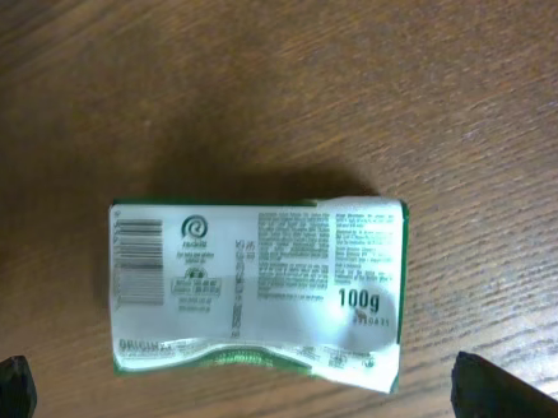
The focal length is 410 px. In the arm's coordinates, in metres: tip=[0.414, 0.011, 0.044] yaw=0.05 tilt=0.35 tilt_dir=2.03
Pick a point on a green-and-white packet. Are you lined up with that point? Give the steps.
Green-and-white packet: at (254, 284)
Spot straight below the gripper: (244, 338)
Gap right in the picture ~ 0.003 m
Gap up in the picture ~ 0.016 m
Picture right, in the arm's axes = (cos(yaw), sin(yaw)) = (cos(0.05), sin(0.05)) = (0.999, 0.050)
Picture up, in the arm's axes = (-sin(yaw), cos(yaw)) = (-0.050, 0.999)
Move = gap right * picture right + gap up * picture up = 0.003 * (0.999, 0.050) + 0.016 * (-0.050, 0.999) = (0.002, 0.016) m
Goal = tip + move = (0.414, 0.011) + (0.002, 0.016) = (0.416, 0.027) m
Distance to move = sqrt(0.002**2 + 0.016**2) = 0.016 m
Lined up (within 0.02 m)? 0.016 < 0.02, so yes
